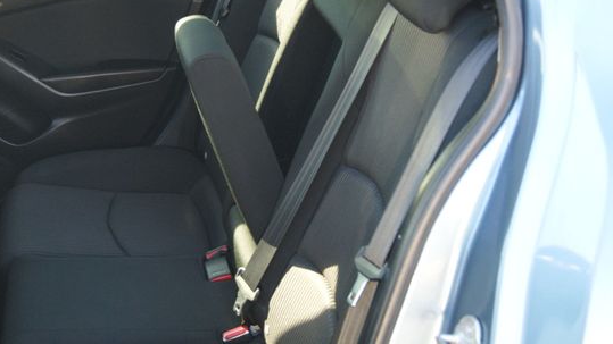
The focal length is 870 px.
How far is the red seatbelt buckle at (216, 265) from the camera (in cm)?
188.0
